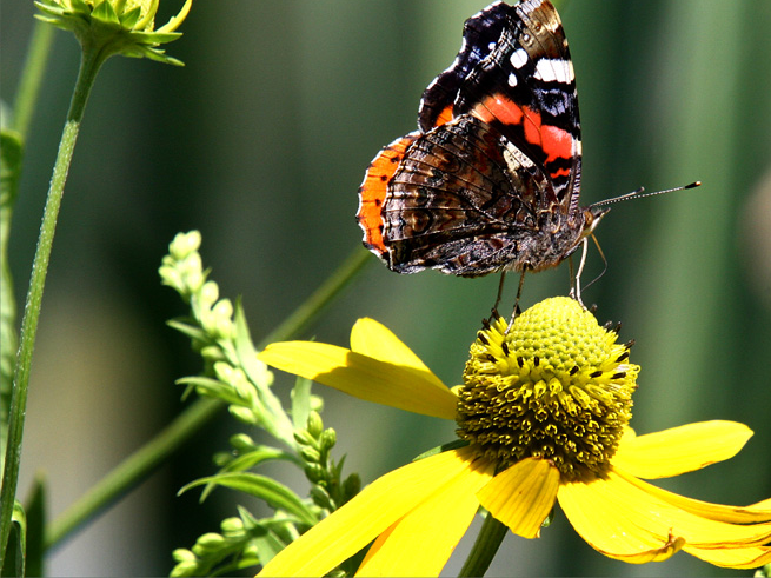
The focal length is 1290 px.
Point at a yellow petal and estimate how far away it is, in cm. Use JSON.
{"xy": [369, 371], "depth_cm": 13.3}
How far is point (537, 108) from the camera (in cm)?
16.0
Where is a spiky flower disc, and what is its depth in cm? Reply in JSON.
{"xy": [547, 391], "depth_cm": 13.2}
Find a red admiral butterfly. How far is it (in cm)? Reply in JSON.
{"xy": [486, 157], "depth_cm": 15.7}
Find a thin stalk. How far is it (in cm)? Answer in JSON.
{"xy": [188, 419], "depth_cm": 12.8}
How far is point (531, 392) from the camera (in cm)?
13.2
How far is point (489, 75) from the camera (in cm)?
15.6
